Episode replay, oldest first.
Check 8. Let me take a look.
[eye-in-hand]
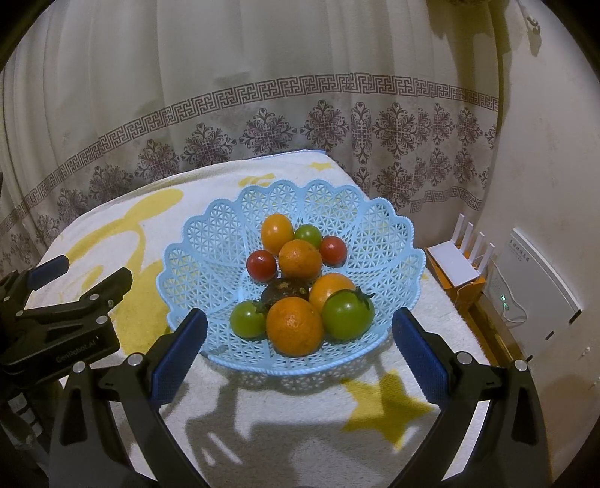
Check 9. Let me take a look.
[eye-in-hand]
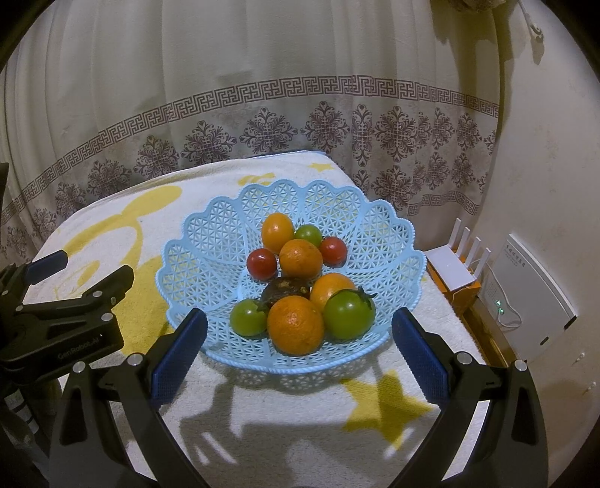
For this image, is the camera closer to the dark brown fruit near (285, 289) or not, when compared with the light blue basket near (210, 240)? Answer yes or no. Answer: Yes.
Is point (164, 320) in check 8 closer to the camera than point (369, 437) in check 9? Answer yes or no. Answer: No.
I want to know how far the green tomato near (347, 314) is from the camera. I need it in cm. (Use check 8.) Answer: 13.1
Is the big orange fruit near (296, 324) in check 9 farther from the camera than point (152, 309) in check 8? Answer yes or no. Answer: No.
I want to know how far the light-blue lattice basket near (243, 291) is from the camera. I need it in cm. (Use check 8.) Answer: 21.3
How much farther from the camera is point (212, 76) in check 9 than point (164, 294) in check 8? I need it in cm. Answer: 26.0
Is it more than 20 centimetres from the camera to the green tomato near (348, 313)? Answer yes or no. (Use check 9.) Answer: No.
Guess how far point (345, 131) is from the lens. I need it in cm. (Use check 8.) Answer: 54.6
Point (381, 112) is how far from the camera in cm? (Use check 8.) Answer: 48.4
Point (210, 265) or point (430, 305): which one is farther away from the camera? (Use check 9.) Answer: point (210, 265)
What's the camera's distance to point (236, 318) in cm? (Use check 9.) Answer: 15.3
